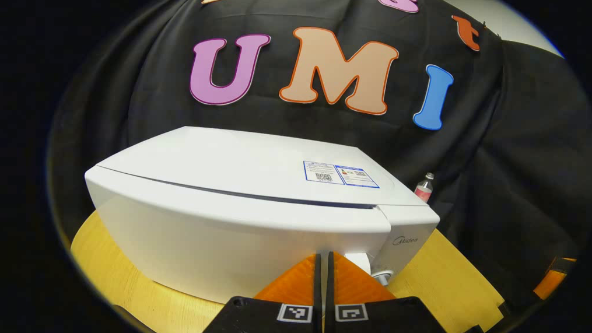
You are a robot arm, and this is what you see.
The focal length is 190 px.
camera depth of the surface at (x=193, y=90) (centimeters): 54
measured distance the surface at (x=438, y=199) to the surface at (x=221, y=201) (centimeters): 87
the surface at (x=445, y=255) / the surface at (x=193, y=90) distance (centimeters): 99
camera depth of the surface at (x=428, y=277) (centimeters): 27
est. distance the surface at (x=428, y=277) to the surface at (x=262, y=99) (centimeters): 71
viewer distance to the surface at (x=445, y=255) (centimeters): 33
